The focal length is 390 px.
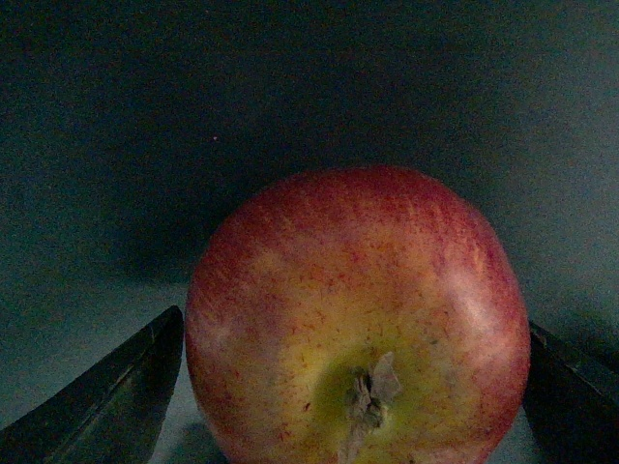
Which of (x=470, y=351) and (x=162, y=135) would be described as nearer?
(x=470, y=351)

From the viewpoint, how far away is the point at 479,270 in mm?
65

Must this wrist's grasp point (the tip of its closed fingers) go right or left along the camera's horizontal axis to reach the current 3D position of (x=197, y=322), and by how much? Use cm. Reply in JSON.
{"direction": "left", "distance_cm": 2.8}

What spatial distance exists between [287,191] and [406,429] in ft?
0.15

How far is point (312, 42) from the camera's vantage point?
0.392 ft

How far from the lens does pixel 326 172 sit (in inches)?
2.86

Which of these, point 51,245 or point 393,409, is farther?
point 51,245

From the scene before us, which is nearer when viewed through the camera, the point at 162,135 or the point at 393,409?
the point at 393,409

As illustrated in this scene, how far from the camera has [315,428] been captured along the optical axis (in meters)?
0.06

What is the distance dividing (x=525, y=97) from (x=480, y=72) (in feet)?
0.06

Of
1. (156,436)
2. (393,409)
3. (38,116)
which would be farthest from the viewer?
(38,116)

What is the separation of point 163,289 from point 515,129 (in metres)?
0.13

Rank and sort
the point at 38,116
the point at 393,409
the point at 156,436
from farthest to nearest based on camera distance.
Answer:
1. the point at 38,116
2. the point at 156,436
3. the point at 393,409

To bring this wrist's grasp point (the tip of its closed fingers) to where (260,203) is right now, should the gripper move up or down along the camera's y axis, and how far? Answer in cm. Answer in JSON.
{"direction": "up", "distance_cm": 2.9}

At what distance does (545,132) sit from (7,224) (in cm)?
17.5

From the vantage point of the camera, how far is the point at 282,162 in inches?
4.79

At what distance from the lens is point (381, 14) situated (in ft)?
0.39

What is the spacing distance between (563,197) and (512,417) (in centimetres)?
8.9

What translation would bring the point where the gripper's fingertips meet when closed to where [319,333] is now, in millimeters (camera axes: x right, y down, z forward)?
(-6, -7, -40)

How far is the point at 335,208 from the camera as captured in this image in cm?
6.4

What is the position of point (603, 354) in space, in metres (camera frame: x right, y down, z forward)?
(0.103, 0.041, 0.134)

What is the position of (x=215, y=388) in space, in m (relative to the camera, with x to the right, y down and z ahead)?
(-0.016, 0.026, 0.066)

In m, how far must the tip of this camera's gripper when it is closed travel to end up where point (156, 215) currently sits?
0.07

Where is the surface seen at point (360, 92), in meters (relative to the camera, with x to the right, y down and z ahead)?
(0.016, -0.046, 0.121)

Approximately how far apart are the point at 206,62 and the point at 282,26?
0.086 ft

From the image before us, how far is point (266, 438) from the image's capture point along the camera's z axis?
0.06 meters

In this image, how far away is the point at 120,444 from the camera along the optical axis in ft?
0.24
